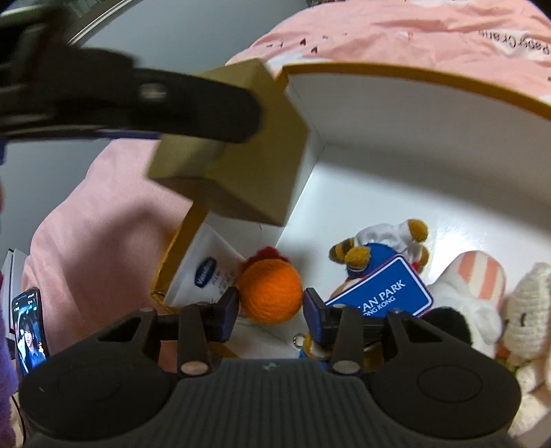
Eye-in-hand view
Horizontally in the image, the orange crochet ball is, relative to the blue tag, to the left.
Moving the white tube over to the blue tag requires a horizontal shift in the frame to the right.
